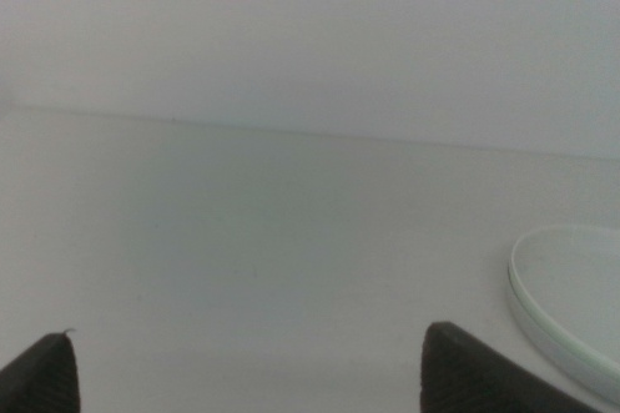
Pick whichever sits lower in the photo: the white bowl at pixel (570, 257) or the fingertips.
the fingertips
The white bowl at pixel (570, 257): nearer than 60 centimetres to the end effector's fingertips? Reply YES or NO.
YES
